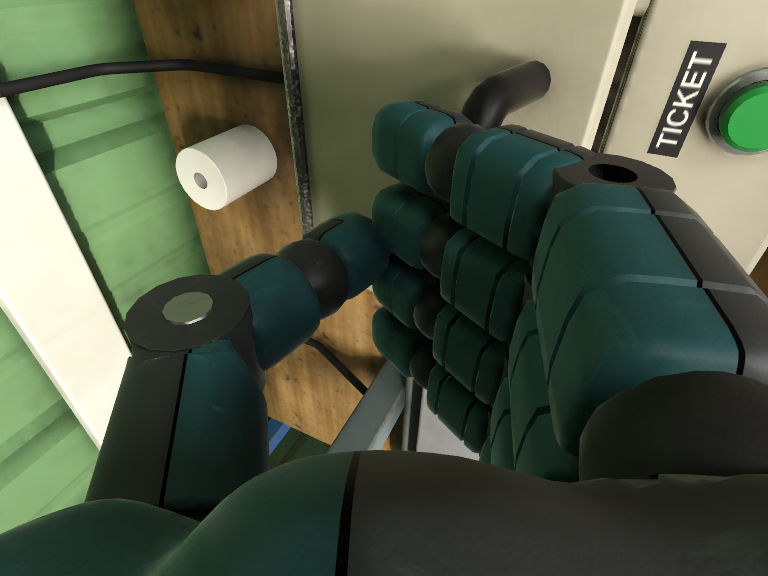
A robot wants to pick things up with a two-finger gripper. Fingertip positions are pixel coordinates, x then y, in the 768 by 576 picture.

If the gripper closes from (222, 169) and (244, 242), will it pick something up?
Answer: No

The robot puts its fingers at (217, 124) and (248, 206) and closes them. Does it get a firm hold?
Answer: Yes

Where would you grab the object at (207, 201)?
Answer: [[199, 128], [246, 206]]

